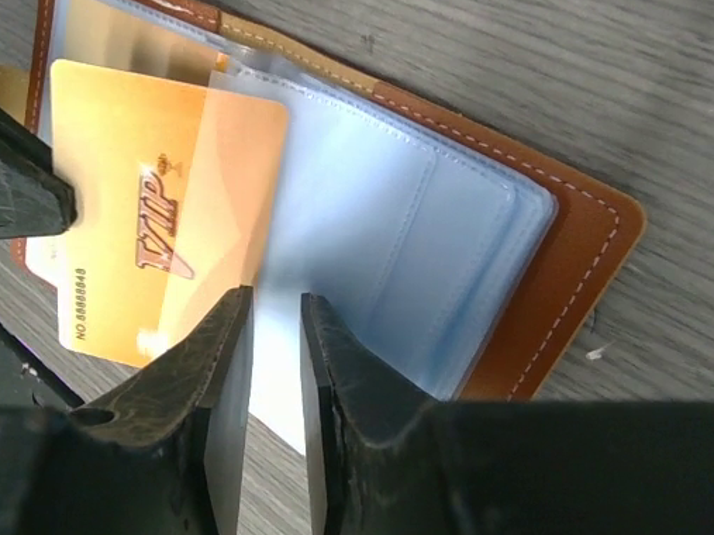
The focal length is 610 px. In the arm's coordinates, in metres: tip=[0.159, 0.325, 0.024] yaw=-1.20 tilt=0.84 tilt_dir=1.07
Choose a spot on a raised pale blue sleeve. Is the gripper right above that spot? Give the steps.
Raised pale blue sleeve: at (387, 221)
Going straight down, the gripper lands at: (278, 302)
Gap right in the picture ≈ 0.029 m
Gap up in the picture ≈ 0.025 m
Picture right, in the arm's axes = (cos(yaw), sin(yaw)) = (cos(-1.20), sin(-1.20)) = (0.362, -0.932)
Picture up, in the arm's axes = (-sin(yaw), cos(yaw)) = (0.932, 0.362)
Move = gap right · picture right + gap up · picture up = 0.029 · (0.362, -0.932) + 0.025 · (0.932, 0.362) = (0.034, -0.018) m
New position = tip + move = (0.159, 0.325) + (0.034, -0.018) = (0.193, 0.307) m
Length of the move = √(0.034² + (-0.018)²) = 0.038 m
Lined up (within 0.02 m)? 0.038 ≥ 0.02, so no
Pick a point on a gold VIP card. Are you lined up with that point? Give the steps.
Gold VIP card: at (134, 221)
Going straight down, the gripper lands at: (278, 302)
Gap right in the picture ≈ -0.032 m
Gap up in the picture ≈ 0.019 m
Picture right, in the arm's axes = (cos(yaw), sin(yaw)) = (cos(-1.20), sin(-1.20)) = (0.362, -0.932)
Picture up, in the arm's axes = (-sin(yaw), cos(yaw)) = (0.932, 0.362)
Move = gap right · picture right + gap up · picture up = -0.032 · (0.362, -0.932) + 0.019 · (0.932, 0.362) = (0.006, 0.037) m
New position = tip + move = (0.159, 0.325) + (0.006, 0.037) = (0.165, 0.362) m
Length of the move = √(0.006² + 0.037²) = 0.037 m
Lined up (within 0.02 m)? 0.037 ≥ 0.02, so no
